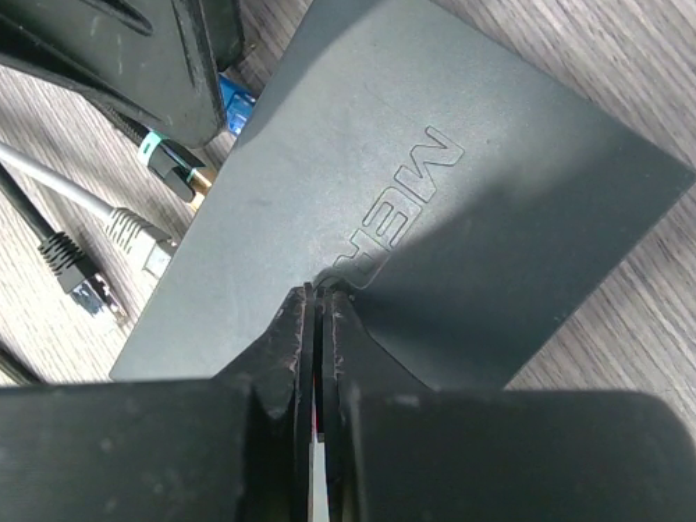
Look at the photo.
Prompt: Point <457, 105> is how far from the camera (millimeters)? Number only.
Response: 131

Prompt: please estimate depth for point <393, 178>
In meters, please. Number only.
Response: 0.140

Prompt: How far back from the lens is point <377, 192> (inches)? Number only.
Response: 5.6

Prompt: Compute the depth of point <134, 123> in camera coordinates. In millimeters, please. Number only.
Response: 179

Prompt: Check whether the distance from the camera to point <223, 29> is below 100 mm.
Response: No

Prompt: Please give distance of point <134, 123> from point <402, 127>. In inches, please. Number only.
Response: 3.8

